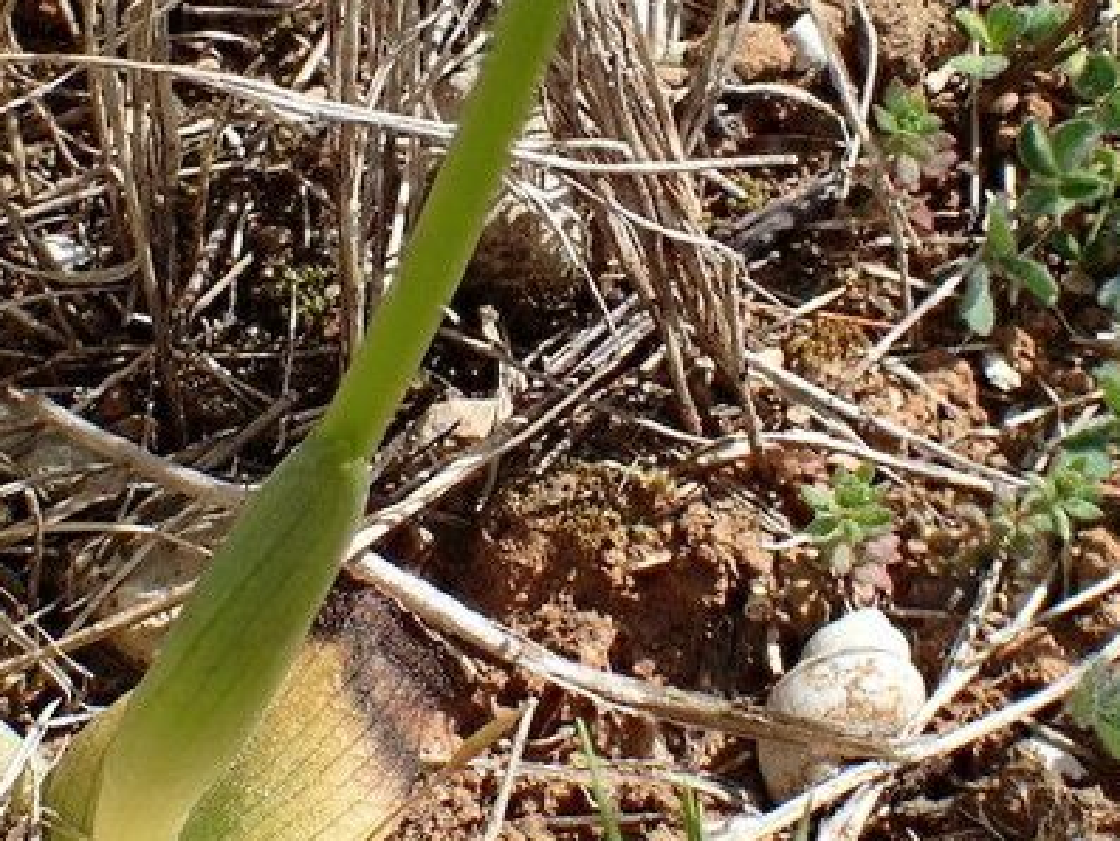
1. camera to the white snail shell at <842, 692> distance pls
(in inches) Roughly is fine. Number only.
8
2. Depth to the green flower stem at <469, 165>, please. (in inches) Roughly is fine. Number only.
7
